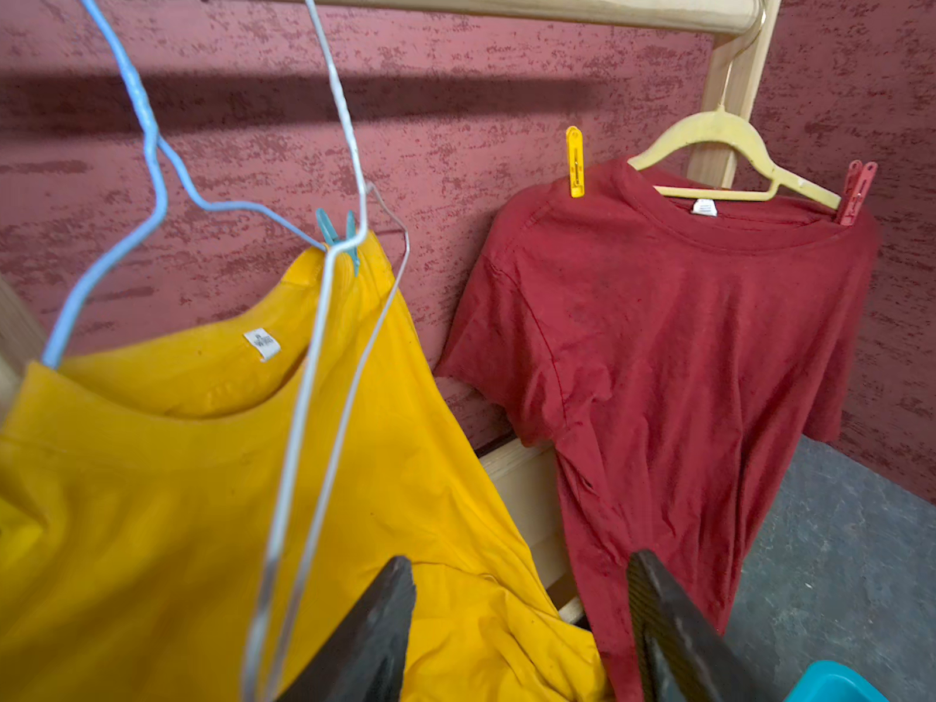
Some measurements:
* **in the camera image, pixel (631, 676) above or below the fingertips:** below
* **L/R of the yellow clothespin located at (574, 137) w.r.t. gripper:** right
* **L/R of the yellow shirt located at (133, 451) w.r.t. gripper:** left
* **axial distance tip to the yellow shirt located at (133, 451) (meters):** 0.05
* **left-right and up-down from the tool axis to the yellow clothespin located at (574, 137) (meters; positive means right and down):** (0.05, -0.09)
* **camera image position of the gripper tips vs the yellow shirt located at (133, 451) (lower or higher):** lower
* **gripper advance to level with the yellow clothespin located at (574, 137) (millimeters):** 339
